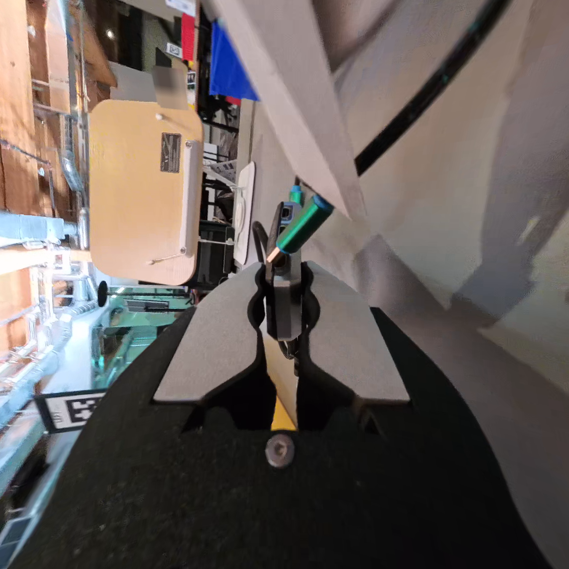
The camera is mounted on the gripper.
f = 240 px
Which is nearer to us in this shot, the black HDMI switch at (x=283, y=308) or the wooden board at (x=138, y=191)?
black HDMI switch
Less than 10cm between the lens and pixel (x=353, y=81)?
Nope.
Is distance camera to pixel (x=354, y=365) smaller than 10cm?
Yep.
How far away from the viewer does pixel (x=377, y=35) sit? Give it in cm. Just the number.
18.4
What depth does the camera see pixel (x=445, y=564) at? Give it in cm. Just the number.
3.6
